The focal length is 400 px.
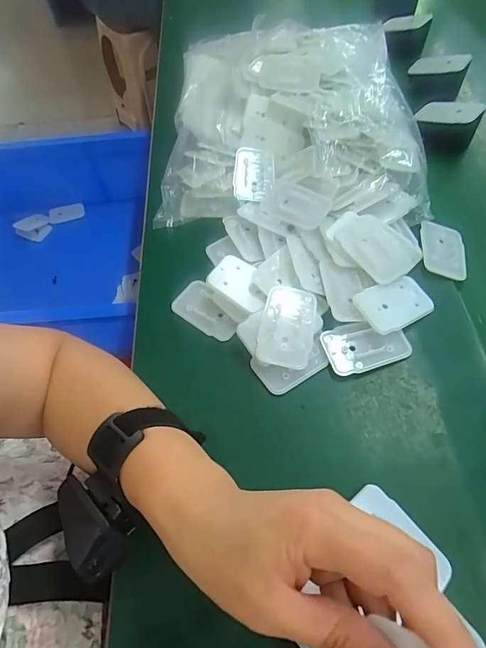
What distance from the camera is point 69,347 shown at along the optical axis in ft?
1.024

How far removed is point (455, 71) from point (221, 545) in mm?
563

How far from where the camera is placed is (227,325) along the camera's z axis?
36.2 cm

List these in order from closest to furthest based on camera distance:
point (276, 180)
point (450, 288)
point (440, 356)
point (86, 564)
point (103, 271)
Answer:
point (86, 564) → point (440, 356) → point (450, 288) → point (276, 180) → point (103, 271)

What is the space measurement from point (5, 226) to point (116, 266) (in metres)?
0.236

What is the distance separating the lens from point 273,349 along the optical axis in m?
0.333

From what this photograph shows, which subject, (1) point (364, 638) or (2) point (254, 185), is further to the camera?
(2) point (254, 185)

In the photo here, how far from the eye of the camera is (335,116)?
39.5 cm

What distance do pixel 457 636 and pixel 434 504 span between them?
155mm

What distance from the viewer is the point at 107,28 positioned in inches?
46.95

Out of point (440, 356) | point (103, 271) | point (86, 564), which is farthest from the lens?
point (103, 271)

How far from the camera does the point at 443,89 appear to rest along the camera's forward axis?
0.495 m

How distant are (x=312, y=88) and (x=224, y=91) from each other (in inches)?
3.86

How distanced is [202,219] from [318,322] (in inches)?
6.93

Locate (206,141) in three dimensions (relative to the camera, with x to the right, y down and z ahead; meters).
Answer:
(-0.041, -0.204, 0.448)

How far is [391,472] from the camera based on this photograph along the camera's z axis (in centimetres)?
29.3

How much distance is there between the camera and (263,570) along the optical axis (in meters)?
0.167

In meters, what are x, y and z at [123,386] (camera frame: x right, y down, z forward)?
(-0.092, 0.048, 0.309)

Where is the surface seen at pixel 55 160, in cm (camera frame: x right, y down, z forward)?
(-33.6, -29.3, 71.9)

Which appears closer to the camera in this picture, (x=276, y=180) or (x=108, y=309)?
(x=276, y=180)

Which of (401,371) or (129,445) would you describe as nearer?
(129,445)

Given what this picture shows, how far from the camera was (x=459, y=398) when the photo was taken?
307mm

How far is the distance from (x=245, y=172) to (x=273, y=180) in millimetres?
32
